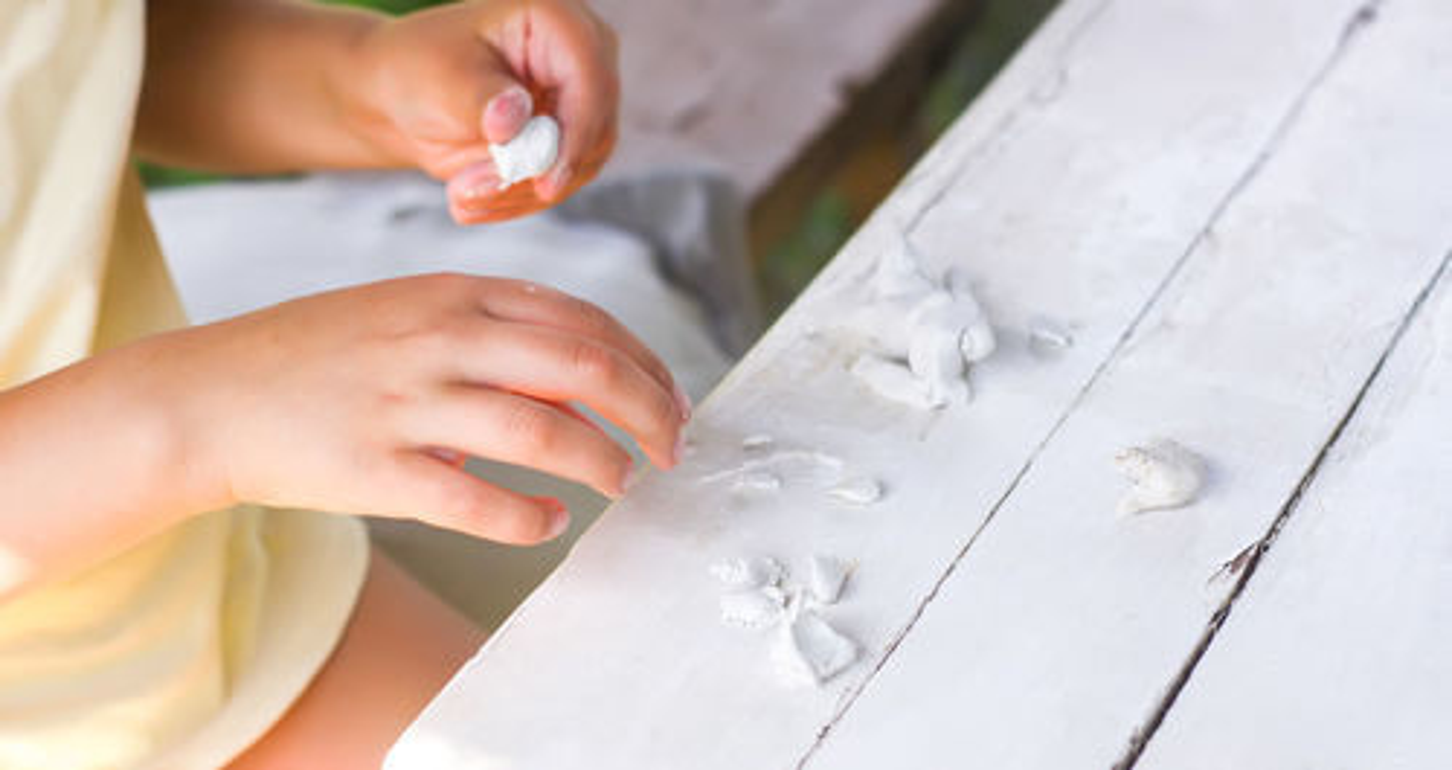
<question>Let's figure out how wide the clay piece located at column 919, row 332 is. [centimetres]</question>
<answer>3.1cm</answer>
